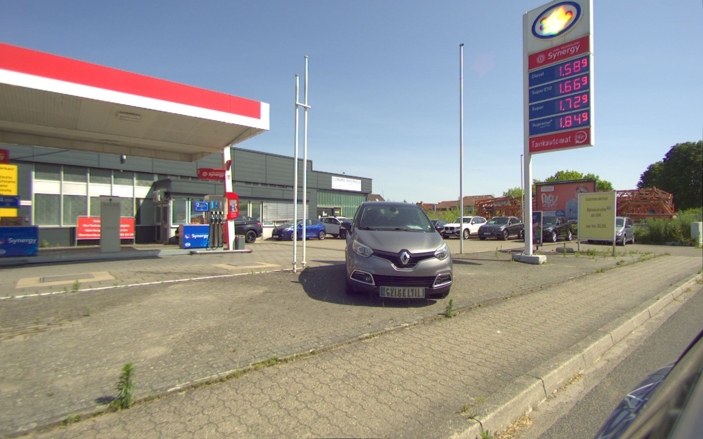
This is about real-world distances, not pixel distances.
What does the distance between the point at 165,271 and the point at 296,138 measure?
14.6ft

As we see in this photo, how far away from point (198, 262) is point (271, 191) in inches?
555

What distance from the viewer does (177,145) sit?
13.4m

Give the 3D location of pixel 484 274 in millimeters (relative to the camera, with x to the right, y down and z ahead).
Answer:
(3120, 1289, 8219)

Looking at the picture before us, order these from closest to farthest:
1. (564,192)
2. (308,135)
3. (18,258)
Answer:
1. (308,135)
2. (18,258)
3. (564,192)

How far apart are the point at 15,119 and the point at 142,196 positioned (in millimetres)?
10521

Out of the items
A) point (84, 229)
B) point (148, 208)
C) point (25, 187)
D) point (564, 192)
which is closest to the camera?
point (25, 187)

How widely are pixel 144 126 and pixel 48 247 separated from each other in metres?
10.2

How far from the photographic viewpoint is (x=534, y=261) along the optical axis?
1046cm

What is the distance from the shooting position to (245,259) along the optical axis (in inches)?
455

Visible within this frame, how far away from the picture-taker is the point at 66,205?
18.1 m

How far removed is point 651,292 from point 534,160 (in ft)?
16.5

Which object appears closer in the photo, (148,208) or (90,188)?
(90,188)

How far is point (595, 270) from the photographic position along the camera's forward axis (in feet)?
29.8

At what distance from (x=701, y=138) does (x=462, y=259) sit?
78.0 m

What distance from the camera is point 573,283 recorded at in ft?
24.7

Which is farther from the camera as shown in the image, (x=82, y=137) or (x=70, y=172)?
(x=70, y=172)

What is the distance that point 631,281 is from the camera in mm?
7915

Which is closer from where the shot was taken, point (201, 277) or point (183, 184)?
point (201, 277)

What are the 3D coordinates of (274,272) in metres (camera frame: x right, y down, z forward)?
(-1.52, 1.16, 7.64)

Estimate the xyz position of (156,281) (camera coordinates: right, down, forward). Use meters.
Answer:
(-3.78, 1.25, 7.20)

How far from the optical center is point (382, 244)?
5555 mm

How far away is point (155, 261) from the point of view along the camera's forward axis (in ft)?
35.6
